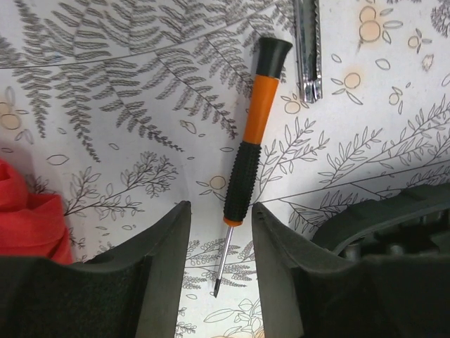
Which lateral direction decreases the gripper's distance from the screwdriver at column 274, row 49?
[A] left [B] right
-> B
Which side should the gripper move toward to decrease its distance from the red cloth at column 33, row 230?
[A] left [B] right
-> A
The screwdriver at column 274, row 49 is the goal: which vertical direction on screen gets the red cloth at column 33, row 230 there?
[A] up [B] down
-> A
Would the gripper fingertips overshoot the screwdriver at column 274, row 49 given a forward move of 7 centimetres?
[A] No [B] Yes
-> B
